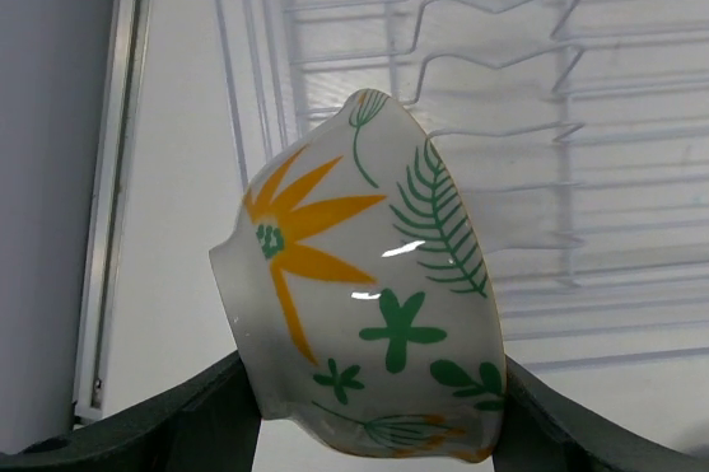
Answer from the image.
- How does the scalloped patterned bowl located at (350,270) compare with the dish rack located at (619,131) in distance from the camera? Answer farther or closer.
= closer
- If the dish rack located at (619,131) were picked up and set down at the scalloped patterned bowl located at (350,270), which way would it have moved across the image: left or right?
= left
- Is the width of the scalloped patterned bowl located at (350,270) under 0.04 metres? Yes or no?
= No.
- On screen, must the scalloped patterned bowl located at (350,270) move down or up to reach the dish rack located at (619,131)?
= up
